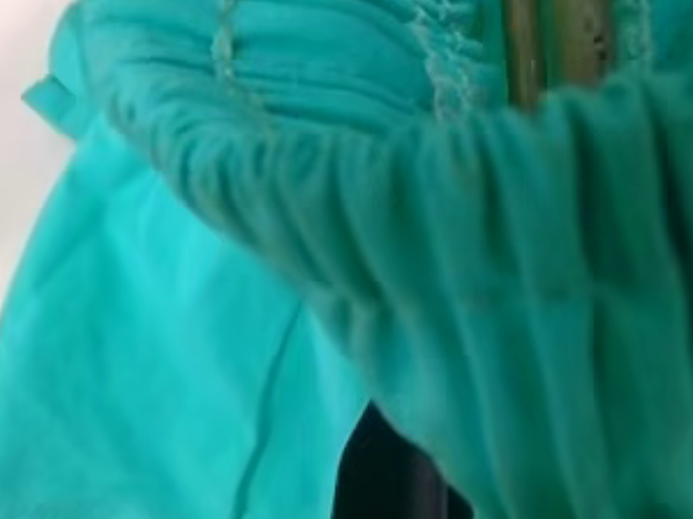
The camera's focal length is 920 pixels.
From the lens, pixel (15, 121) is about 0.33m away.
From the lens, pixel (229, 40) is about 0.08m away.
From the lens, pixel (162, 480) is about 0.24m away.
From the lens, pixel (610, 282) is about 0.06m away.
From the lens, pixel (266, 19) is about 0.09m away.
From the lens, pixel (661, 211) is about 0.06m away.
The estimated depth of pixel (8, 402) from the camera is 0.24m.
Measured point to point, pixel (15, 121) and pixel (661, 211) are 0.31m apart.
